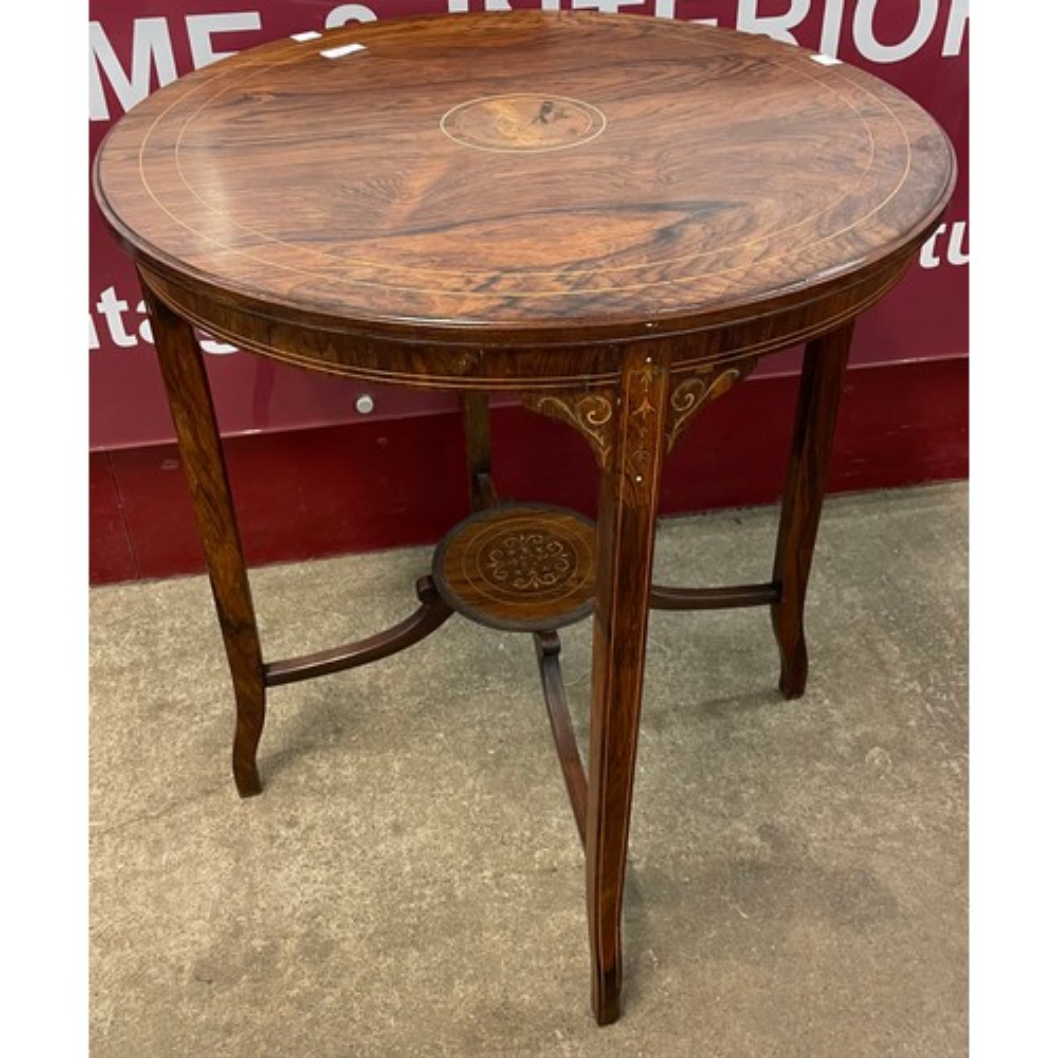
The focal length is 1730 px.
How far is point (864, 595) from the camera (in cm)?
226.8
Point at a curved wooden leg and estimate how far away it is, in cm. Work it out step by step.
Location: (623, 657)
Edge pixels: (597, 1018), (642, 352)
Span in pixels = √((642 − 597)² + (1018 − 352)²) = 668 px
Physical span ≈ 56.9 cm
Distance from the camera = focal length × physical span ÷ span in pixels = 1730 × 56.9 ÷ 668 = 147.4 cm
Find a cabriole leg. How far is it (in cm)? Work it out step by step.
Location: (216, 530)
Edge pixels: (144, 284), (259, 792)
Span in pixels = √((259 − 144)² + (792 − 284)²) = 521 px
Physical span ≈ 52.0 cm
Distance from the camera = focal length × physical span ÷ span in pixels = 1730 × 52.0 ÷ 521 = 172.7 cm
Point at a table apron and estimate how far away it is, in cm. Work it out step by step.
Location: (506, 362)
Edge pixels: (151, 293), (906, 267)
Span in pixels = √((906 − 151)² + (293 − 267)²) = 755 px
Physical span ≈ 59.2 cm
Distance from the camera = focal length × physical span ÷ span in pixels = 1730 × 59.2 ÷ 755 = 135.7 cm
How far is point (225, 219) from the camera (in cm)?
144.5
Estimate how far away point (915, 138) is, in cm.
156.3
